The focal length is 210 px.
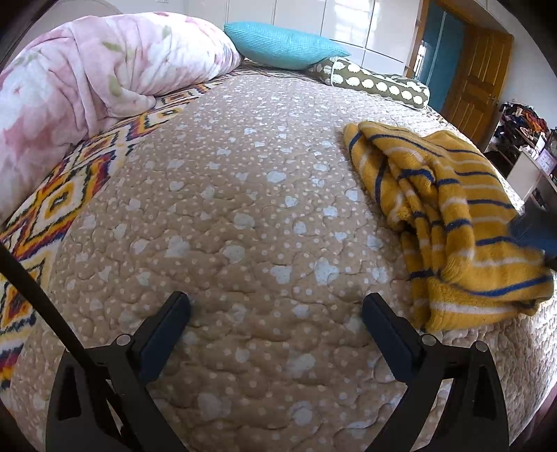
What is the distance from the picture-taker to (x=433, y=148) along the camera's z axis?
0.517ft

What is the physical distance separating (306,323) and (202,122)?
0.281 metres

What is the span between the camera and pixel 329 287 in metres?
0.124

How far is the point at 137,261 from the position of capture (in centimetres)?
11.9

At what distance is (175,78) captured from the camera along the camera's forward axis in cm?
34.8

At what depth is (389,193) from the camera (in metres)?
0.160

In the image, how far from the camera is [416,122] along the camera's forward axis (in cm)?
41.8

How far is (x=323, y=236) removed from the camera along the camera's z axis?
0.489 feet

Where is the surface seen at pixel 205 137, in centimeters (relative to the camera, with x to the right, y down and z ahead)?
(-8.5, -11.2, 22.4)

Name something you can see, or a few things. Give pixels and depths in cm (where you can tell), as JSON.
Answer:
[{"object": "olive spotted bolster", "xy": [376, 81], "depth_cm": 52.5}, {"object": "tan spotted quilt", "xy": [226, 208], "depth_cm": 15.6}, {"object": "pink floral duvet", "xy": [87, 80]}, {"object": "wooden door", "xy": [477, 76]}, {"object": "teal pillow", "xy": [282, 45]}]

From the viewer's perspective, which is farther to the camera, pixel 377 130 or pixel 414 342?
pixel 377 130

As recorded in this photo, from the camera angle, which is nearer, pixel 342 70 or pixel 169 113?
pixel 169 113

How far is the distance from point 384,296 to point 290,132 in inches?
8.75

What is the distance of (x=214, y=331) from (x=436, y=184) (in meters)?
0.177

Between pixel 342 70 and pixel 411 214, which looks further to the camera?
pixel 342 70

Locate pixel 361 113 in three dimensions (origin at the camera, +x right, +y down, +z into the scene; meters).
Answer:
(0.176, -0.250, 0.373)

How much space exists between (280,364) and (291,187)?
13.7 centimetres

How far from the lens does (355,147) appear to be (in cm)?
21.8
